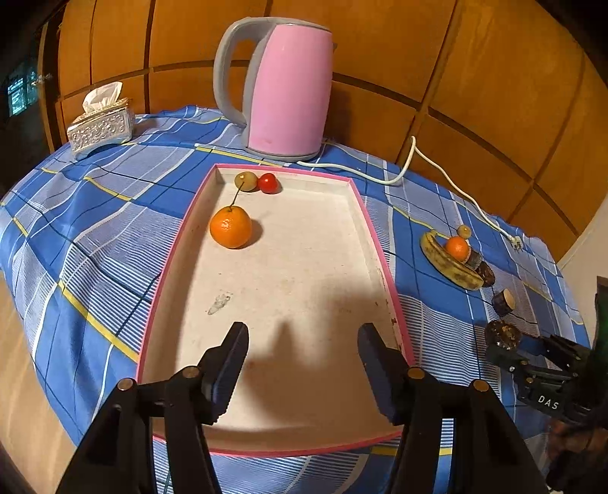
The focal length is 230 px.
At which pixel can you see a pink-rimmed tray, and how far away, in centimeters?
[317,253], 23.7 centimeters

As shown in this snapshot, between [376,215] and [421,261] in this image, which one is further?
[376,215]

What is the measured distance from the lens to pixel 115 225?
0.698 feet

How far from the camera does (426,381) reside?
0.068 metres

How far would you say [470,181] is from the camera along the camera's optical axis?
0.447 m

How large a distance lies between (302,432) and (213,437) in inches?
2.38

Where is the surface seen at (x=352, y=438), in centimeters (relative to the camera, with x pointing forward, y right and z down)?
(12.8, 3.5, 12.2)

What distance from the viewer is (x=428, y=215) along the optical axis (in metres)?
0.354

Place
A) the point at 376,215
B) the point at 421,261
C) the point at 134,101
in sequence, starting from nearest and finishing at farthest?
the point at 421,261 → the point at 376,215 → the point at 134,101

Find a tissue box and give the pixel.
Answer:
[101,127]

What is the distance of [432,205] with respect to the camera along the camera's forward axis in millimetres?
386

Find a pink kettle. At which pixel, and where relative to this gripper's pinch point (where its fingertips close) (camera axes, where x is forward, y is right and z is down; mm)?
(288, 91), offset (133, -19, -281)

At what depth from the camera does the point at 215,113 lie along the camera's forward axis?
47.4cm

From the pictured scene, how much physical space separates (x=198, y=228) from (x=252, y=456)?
8.17 inches

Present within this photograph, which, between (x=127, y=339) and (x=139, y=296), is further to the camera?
(x=139, y=296)

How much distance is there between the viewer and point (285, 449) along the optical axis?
0.117m

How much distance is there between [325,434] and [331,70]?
17.42 inches

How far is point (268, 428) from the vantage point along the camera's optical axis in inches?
5.03

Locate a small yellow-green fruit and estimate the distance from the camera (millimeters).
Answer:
(246, 180), 271 millimeters

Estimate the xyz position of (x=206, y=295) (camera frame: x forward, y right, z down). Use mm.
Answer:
(184, -80, 25)

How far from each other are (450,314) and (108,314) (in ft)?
1.145

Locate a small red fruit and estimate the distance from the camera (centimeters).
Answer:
(268,182), 27.7 centimeters
